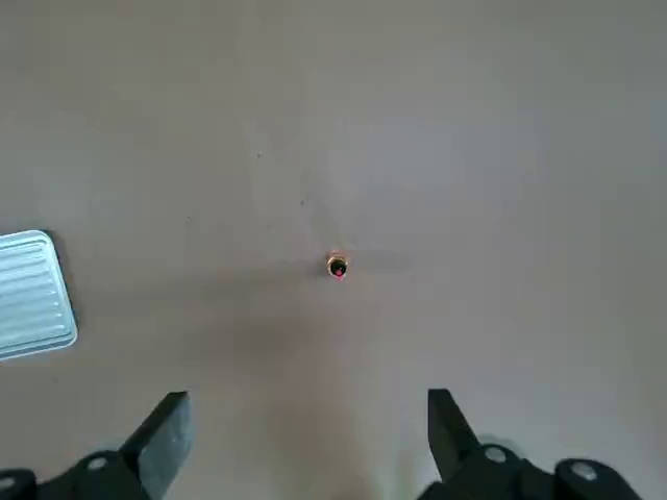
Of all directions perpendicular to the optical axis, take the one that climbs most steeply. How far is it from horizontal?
6°
